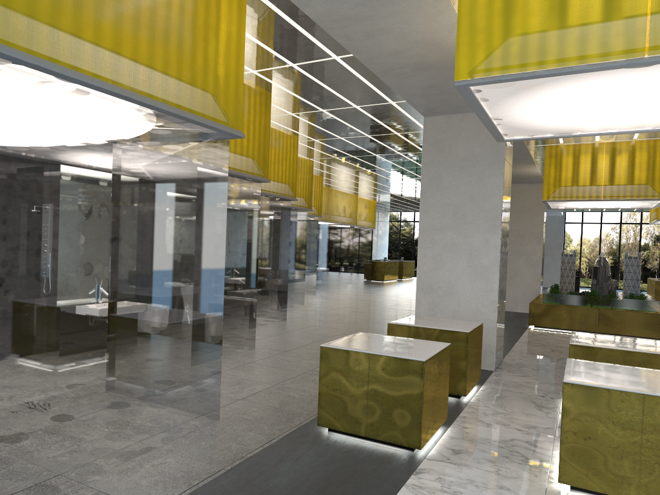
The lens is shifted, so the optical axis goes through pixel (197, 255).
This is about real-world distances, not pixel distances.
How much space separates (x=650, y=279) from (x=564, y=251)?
10.6 meters

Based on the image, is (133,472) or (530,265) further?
(530,265)

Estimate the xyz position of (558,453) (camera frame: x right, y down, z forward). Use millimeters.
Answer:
(4429, 2421, 6742)

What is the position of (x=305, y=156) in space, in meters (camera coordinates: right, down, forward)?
(4.25, -3.85, 21.29)

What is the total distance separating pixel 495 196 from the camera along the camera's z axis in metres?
11.3

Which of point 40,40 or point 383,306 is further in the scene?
point 383,306

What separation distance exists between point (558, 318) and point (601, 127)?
41.0 ft

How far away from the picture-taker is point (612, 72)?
5127 millimetres

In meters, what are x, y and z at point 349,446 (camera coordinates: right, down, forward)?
(1.85, 2.33, 6.70)

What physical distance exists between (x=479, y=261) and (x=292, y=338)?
16.1ft

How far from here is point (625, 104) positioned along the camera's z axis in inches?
244

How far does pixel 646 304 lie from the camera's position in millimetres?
16584

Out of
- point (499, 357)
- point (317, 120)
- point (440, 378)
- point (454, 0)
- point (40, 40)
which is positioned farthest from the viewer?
point (317, 120)

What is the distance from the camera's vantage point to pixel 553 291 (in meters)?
19.1

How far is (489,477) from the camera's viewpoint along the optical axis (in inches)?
234

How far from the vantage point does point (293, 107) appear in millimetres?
13890

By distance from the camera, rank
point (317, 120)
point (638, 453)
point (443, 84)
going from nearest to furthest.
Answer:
point (638, 453) < point (443, 84) < point (317, 120)

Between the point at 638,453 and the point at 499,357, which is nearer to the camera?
the point at 638,453

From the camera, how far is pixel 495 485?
5.75m

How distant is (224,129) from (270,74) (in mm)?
4831

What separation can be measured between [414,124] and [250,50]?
7375 millimetres

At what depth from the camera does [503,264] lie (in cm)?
1173

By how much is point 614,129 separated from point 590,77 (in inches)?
112
